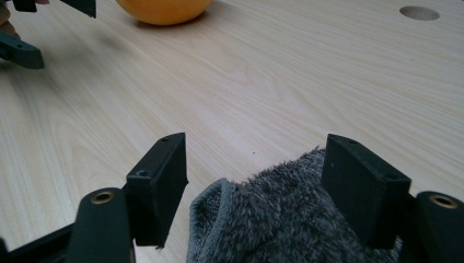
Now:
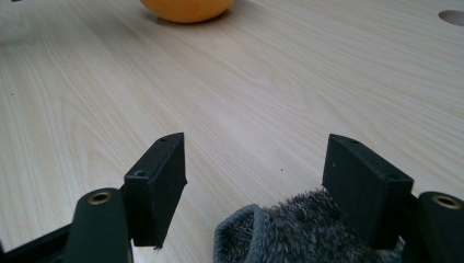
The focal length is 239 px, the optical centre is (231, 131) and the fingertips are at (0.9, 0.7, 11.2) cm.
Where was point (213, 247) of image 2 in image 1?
[189, 220]
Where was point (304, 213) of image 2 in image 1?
[269, 185]
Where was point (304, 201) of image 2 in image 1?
[269, 174]
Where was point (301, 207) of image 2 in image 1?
[266, 180]
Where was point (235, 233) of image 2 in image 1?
[209, 207]
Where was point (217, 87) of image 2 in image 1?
[194, 82]
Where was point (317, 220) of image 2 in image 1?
[281, 191]
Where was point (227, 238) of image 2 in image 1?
[202, 213]
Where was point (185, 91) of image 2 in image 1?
[164, 87]
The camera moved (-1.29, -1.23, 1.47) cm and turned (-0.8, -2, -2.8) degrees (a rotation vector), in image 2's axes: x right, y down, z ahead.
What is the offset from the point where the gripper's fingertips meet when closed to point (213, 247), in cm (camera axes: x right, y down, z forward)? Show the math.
In image 1: (189, 220)
Lens distortion: small
Without the rotation = (189, 220) rotated by (0.8, 2, 2.8) degrees = (194, 214)
Shift in y = 214 − 247 = -33 px
Pixels from centre = 214 − 131 = 83 px
Depth = (focal length × move down − pixels from centre × move ahead) / shift = (239 × (-1.23) − 83 × 1.47) / (-33) = (-293.97 − 122.01) / (-33) = -415.98 / (-33) = 12.6 cm
Right of the camera = (x − centre x) × depth / focal length = (213 − 231) × 12.6 / 239 = -0.9 cm
Down from the camera = (y − centre y) × depth / focal length = (247 − 131) × 12.6 / 239 = 6.1 cm
Offset = (right, down, depth) − fingertips = (-0.9, 6.1, 12.6) − (0.9, 0.7, 11.2) = (-1.8, 5.4, 1.4) cm
Is that point where the fingertips would close? no
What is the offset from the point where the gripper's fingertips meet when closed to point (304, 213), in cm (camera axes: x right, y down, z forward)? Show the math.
In image 1: (269, 185)
Lens distortion: small
Without the rotation = (269, 185) rotated by (0.8, 2, 2.8) degrees = (275, 184)
Shift in x = 275 − 304 = -29 px
Pixels from centre = 275 − 231 = 44 px
Depth = (focal length × move right − pixels from centre × move ahead) / shift = (239 × (-1.29) − 44 × 1.47) / (-29) = (-308.31 − 64.68) / (-29) = -372.99 / (-29) = 12.9 cm
Right of the camera = (x − centre x) × depth / focal length = (304 − 231) × 12.9 / 239 = 3.9 cm
Down from the camera = (y − centre y) × depth / focal length = (213 − 131) × 12.9 / 239 = 4.4 cm
Offset = (right, down, depth) − fingertips = (3.9, 4.4, 12.9) − (0.9, 0.7, 11.2) = (3.0, 3.7, 1.7) cm
Is that point where the fingertips would close? no
